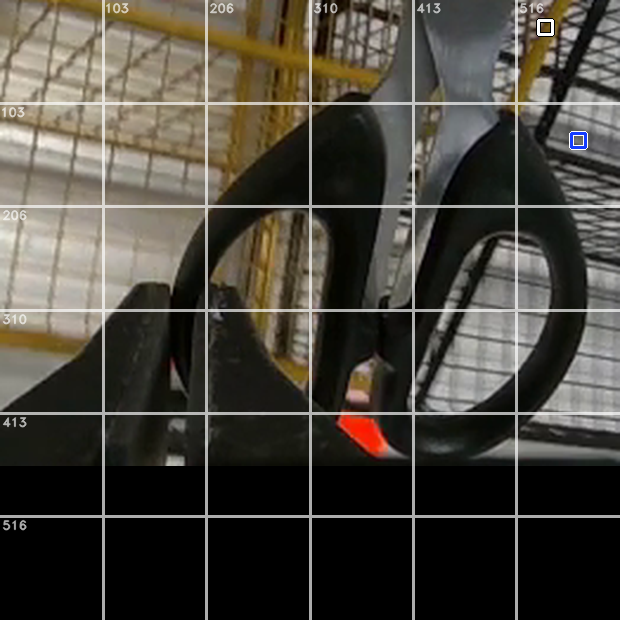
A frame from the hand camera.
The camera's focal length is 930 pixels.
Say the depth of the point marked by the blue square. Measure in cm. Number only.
46.3

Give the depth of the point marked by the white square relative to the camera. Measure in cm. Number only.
21.7

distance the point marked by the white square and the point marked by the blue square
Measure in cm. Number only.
25.7

